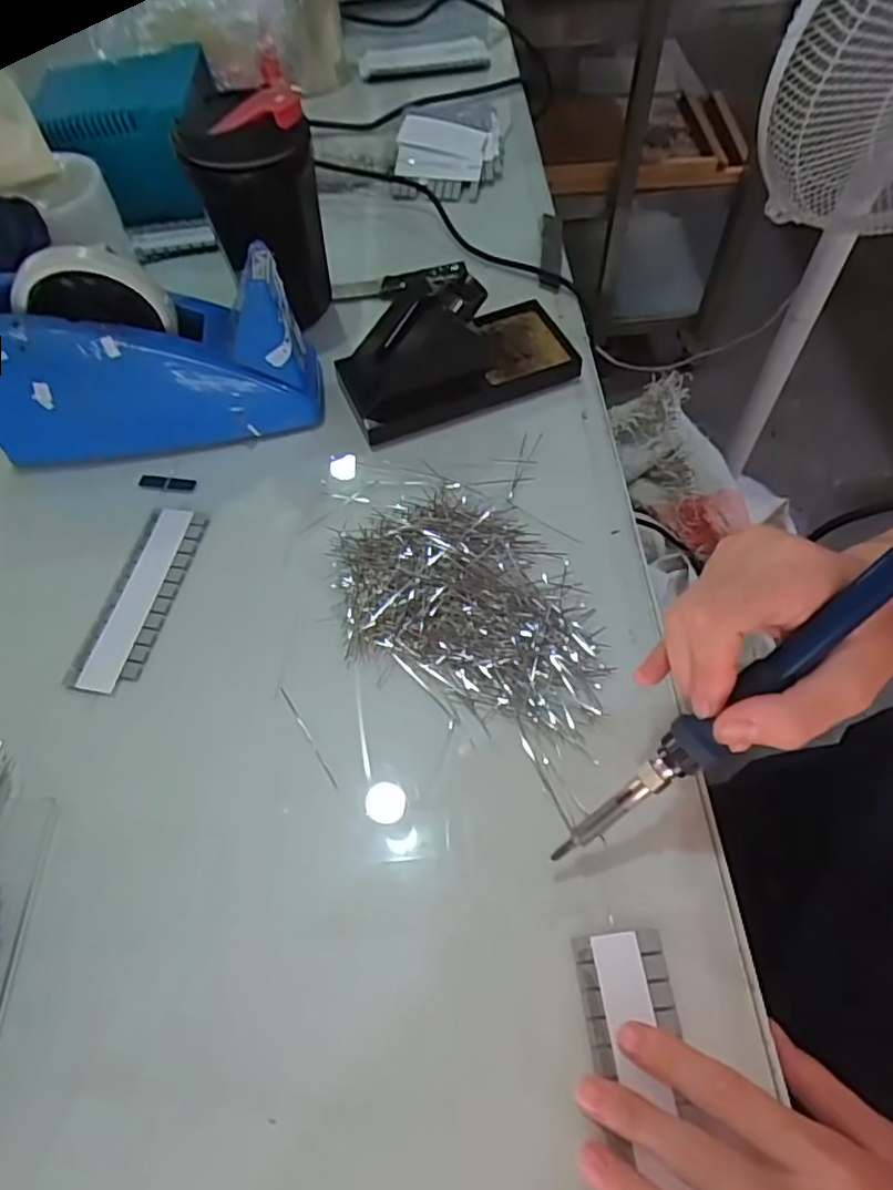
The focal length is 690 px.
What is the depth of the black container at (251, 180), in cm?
47.2
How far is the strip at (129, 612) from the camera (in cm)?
40.9
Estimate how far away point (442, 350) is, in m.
0.431
